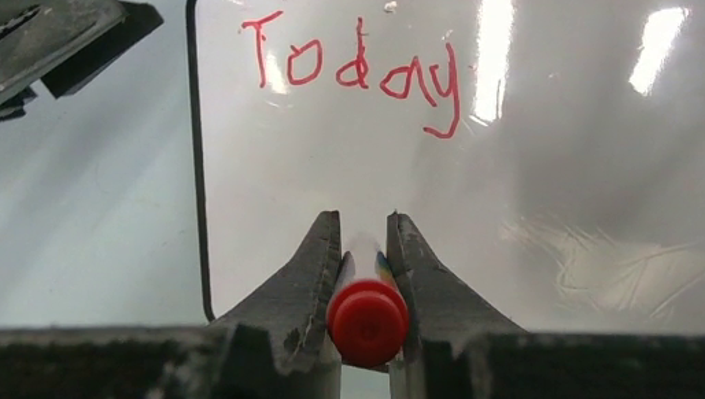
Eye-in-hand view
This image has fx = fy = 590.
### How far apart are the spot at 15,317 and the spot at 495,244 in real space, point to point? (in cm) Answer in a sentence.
distance from the spot at 15,317 to the spot at 495,244 is roughly 35.6 centimetres

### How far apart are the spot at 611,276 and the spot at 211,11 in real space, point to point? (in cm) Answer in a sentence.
distance from the spot at 611,276 to the spot at 211,11 is roughly 23.8 centimetres

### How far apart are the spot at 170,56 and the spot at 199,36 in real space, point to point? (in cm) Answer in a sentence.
distance from the spot at 170,56 to the spot at 199,36 is roughly 29.1 centimetres

